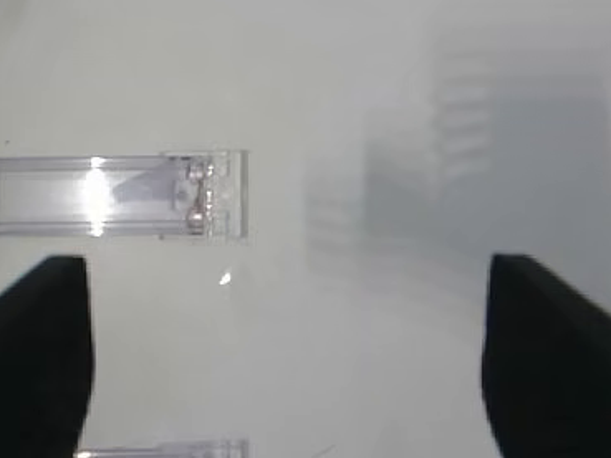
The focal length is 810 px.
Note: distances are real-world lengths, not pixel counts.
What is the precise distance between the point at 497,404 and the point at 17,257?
0.927ft

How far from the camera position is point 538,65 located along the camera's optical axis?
34.5 cm

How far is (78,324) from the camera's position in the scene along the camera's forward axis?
11.5 centimetres

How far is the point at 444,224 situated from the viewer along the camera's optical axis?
353mm

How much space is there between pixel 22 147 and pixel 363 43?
15.6 cm

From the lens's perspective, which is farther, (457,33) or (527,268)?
(457,33)

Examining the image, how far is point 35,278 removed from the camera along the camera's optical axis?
10.9cm

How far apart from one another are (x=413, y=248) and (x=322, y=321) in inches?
1.99

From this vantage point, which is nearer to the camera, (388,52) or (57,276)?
(57,276)

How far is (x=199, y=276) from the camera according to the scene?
0.36 meters

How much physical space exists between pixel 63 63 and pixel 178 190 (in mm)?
75

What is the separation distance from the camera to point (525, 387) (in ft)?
0.35

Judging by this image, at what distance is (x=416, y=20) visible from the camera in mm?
344

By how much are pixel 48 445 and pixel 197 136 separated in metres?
0.25

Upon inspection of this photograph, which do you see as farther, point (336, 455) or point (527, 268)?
point (336, 455)

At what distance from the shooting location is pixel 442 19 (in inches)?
13.54

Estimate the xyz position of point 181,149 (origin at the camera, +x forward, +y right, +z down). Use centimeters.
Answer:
(35.1, -5.4, -3.5)

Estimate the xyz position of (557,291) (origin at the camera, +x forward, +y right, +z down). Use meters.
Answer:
(0.107, 0.032, 0.008)

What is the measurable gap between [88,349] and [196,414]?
0.814ft

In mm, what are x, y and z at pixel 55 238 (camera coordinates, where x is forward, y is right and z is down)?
(355, -109, 4)

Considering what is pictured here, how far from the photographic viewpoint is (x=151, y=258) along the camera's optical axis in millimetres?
356
